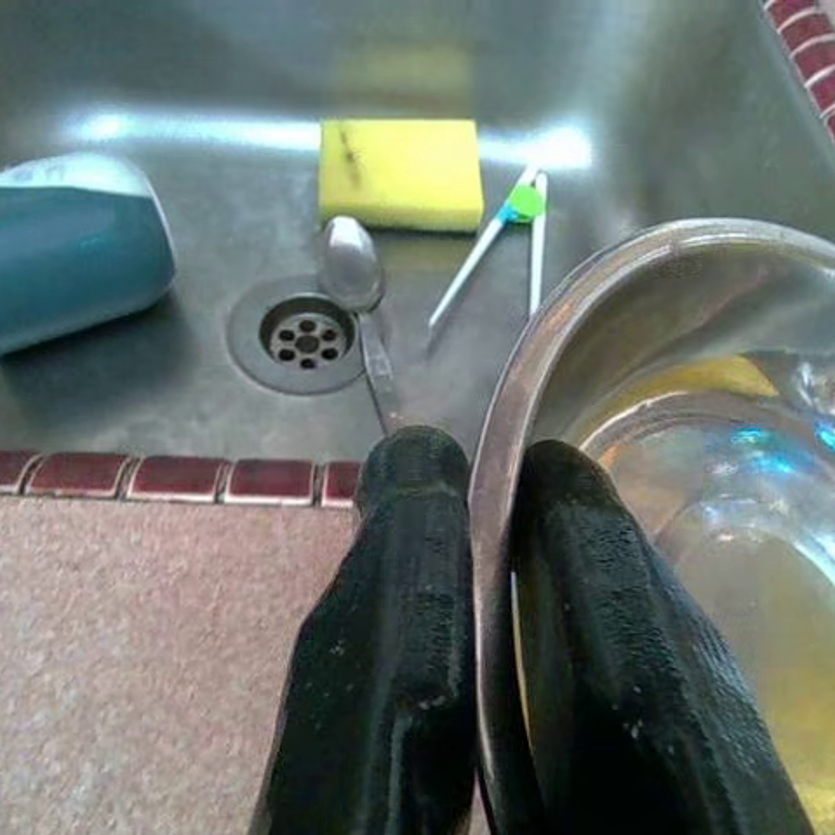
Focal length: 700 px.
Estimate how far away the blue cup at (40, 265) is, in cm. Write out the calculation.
True span ≈ 7.4 cm
Endpoints: (12, 167), (60, 335)
Apparent span = √((60 − 12)² + (335 − 167)²) = 175 px
Distance = focal length × true span / apparent span = 700 × 7.4 / 175 = 29.6 cm
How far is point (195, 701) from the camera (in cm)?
12.8
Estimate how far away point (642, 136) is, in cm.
39.1
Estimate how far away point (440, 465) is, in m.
0.085
